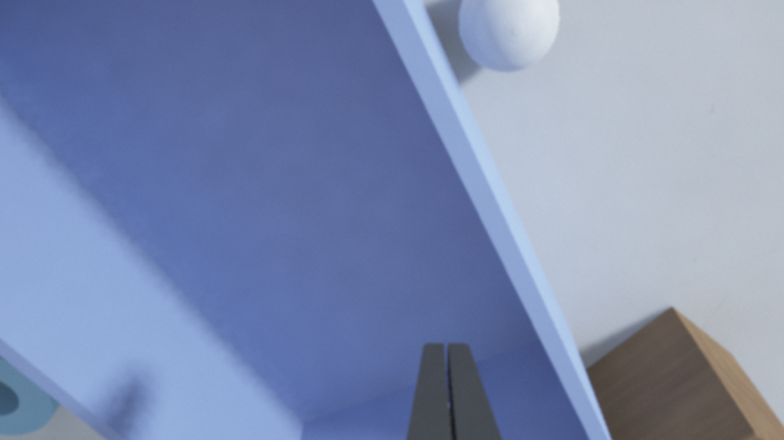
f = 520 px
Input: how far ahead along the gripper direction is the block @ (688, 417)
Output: 58 millimetres forward.
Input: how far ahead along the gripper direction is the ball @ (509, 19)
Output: 85 millimetres forward.
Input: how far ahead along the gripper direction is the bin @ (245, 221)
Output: 115 millimetres forward.
